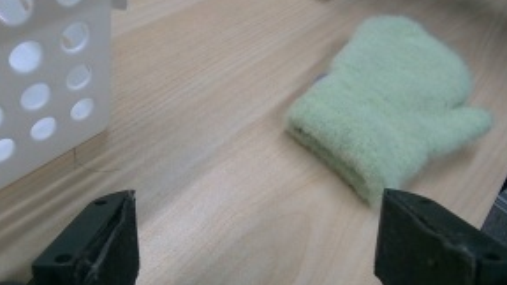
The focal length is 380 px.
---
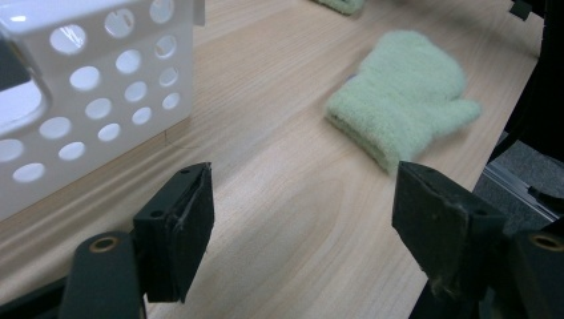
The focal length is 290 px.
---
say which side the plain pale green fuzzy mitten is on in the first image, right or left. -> right
